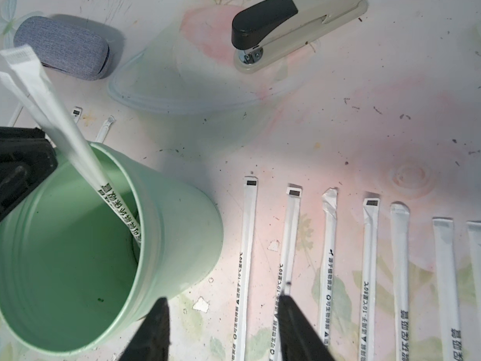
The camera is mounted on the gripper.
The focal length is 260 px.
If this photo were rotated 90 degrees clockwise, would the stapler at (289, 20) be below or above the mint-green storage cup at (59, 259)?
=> below
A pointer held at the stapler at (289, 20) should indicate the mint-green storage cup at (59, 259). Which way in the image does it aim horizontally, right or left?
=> left
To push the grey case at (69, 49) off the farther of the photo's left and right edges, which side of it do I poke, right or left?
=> left
